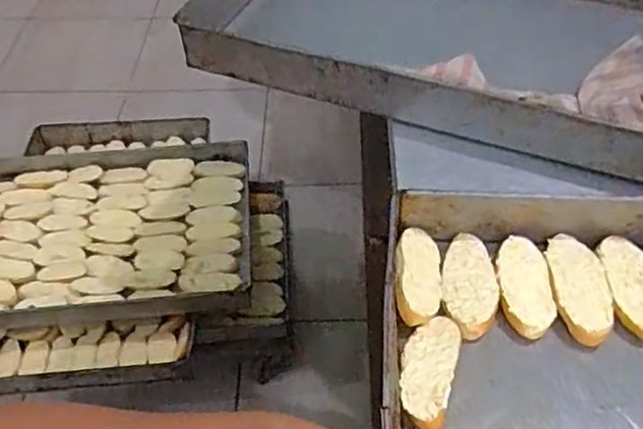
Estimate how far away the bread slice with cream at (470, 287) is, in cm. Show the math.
Edge pixels: (468, 233), (468, 341)
Actual span ~ 9.0 cm
Span in pixels = 341 - 233 = 108 px
Focal length ~ 620 px
Distance = focal length * actual span / span in pixels = 620 * 9.0 / 108 = 51.7 cm
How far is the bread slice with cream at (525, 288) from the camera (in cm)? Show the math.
Edge pixels: (512, 235), (535, 340)
Actual span ~ 9.2 cm
Span in pixels = sqrt((535 - 512)**2 + (340 - 235)**2) = 107 px
Distance = focal length * actual span / span in pixels = 620 * 9.2 / 107 = 53.3 cm
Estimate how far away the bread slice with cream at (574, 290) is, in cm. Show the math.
Edge pixels: (564, 234), (592, 347)
Actual span ~ 9.8 cm
Span in pixels = sqrt((592 - 564)**2 + (347 - 234)**2) = 116 px
Distance = focal length * actual span / span in pixels = 620 * 9.8 / 116 = 52.4 cm
